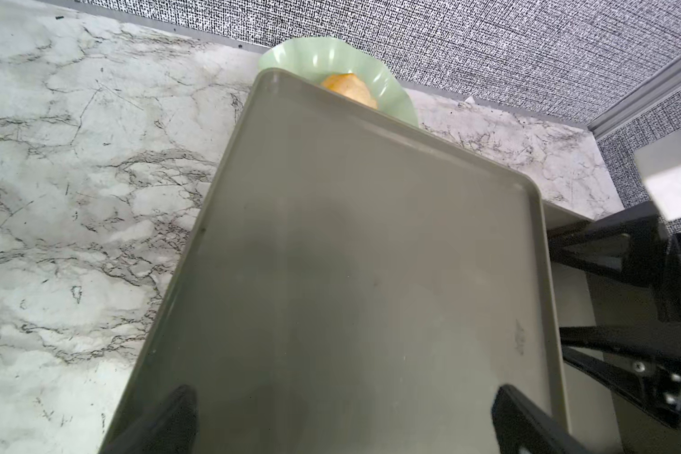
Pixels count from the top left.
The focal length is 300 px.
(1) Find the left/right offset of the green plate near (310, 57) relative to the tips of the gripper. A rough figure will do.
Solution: Approximately 4 centimetres to the left.
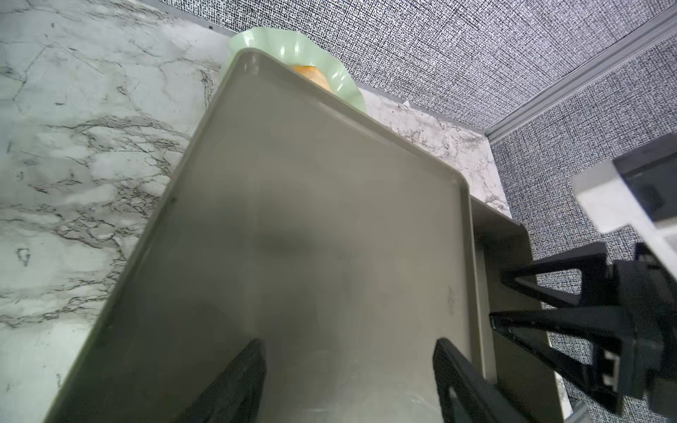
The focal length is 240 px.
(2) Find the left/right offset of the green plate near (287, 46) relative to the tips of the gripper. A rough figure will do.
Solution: Approximately 9 centimetres to the left.
